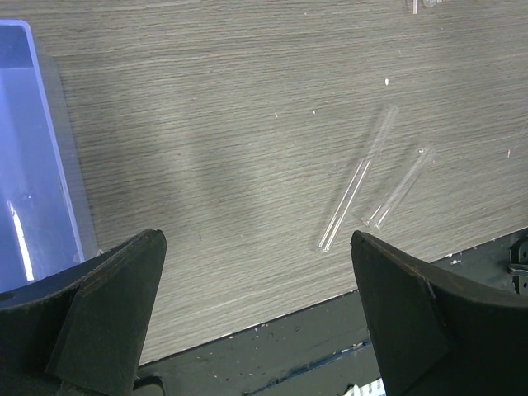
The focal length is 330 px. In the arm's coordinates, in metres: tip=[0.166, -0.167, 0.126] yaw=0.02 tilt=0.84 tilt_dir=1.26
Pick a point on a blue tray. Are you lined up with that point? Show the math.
Blue tray: at (46, 227)
Spot straight below the gripper: (209, 209)
Gap right in the picture ≈ -0.112 m
Gap up in the picture ≈ -0.008 m
Picture right, in the arm's axes = (cos(yaw), sin(yaw)) = (cos(0.02), sin(0.02)) = (1.000, 0.020)
Picture up, in the arm's axes = (-sin(yaw), cos(yaw)) = (-0.020, 1.000)
Move = gap right · picture right + gap up · picture up = -0.112 · (1.000, 0.020) + (-0.008) · (-0.020, 1.000) = (-0.112, -0.010) m
New position = tip + move = (0.166, -0.167) + (-0.112, -0.010) = (0.054, -0.177) m
Distance to move = √((-0.112)² + (-0.010)²) = 0.112 m
Lined up (within 0.02 m)? 0.112 ≥ 0.02, so no
